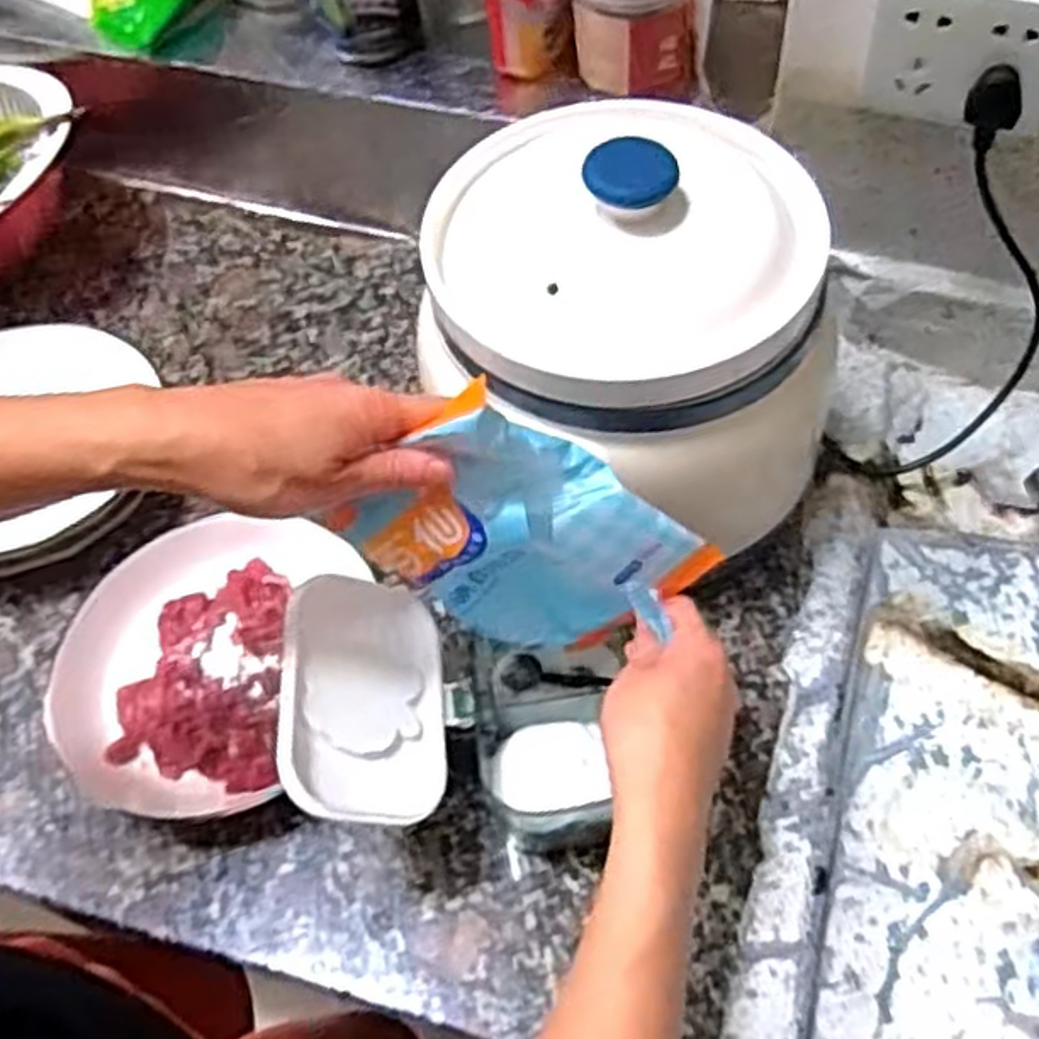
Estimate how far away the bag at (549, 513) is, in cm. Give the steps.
Edges: (406, 440), (667, 618)
True size ≈ 14.7 cm
Size in the image = √((667 − 406)² + (618 − 440)²) = 316 px
Focal length ≈ 1020 px
Depth = focal length × true size / size in the image = 1020 × 14.7 / 316 = 47.4 cm
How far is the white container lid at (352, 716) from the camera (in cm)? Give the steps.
Edges: (358, 579), (358, 824)
True size ≈ 11.5 cm
Size in the image = 824 − 579 = 245 px
Depth = focal length × true size / size in the image = 1020 × 11.5 / 245 = 47.9 cm
